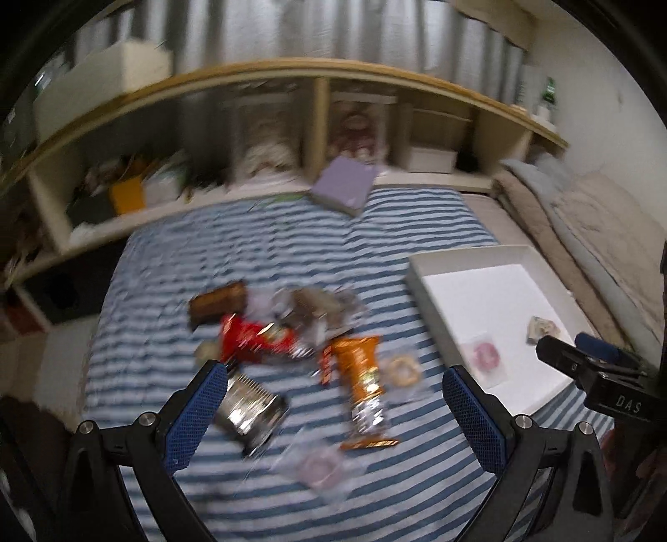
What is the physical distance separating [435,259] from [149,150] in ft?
2.53

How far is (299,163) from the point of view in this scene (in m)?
0.54

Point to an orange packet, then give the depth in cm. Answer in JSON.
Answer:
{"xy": [363, 375], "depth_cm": 24.9}

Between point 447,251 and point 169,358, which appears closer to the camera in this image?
point 169,358

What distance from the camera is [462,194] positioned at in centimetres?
62.1

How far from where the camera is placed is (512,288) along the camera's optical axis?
1.242 ft

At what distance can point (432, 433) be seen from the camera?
22.9 centimetres

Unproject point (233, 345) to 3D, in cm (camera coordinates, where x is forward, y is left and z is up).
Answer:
(24.8, 10.2, -5.6)

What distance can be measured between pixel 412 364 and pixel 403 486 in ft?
0.46

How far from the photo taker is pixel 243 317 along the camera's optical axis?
29.0cm

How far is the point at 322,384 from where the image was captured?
0.837 ft

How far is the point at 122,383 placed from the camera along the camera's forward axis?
0.20m

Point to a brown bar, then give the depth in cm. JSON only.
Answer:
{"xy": [219, 302], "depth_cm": 28.5}

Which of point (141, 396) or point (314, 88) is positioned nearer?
point (141, 396)

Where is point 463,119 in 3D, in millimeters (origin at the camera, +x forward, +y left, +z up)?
(563, -378, 497)

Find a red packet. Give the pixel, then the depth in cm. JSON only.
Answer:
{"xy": [249, 339], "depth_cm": 25.6}

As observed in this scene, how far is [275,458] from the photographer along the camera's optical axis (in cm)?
19.6

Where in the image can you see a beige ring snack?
[402,371]

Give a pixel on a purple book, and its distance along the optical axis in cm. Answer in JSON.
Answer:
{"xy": [344, 188], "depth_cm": 45.6}

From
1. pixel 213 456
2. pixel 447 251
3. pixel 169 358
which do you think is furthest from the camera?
pixel 447 251

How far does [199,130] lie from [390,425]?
78.0cm

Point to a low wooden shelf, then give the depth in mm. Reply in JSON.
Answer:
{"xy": [292, 124], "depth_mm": 471}

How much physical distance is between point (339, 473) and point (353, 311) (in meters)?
0.18
